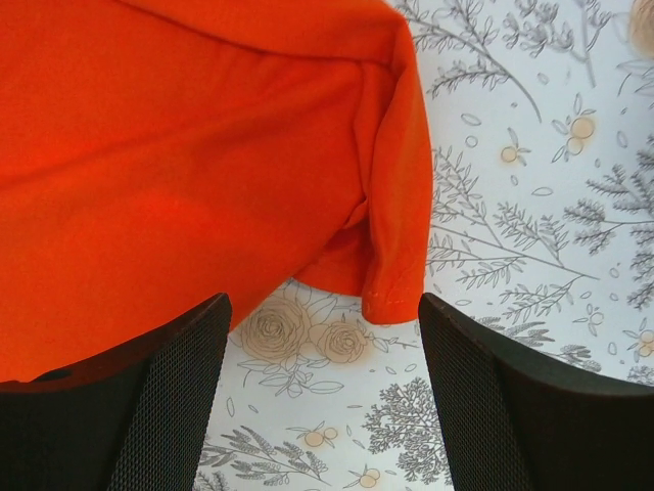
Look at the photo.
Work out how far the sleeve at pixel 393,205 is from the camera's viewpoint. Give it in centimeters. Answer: 19.1
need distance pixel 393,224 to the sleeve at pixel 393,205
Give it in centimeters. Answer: 0.9
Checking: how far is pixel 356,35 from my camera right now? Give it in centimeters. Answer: 18.7
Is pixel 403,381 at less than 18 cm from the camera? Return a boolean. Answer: False
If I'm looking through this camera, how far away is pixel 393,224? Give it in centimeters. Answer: 19.3
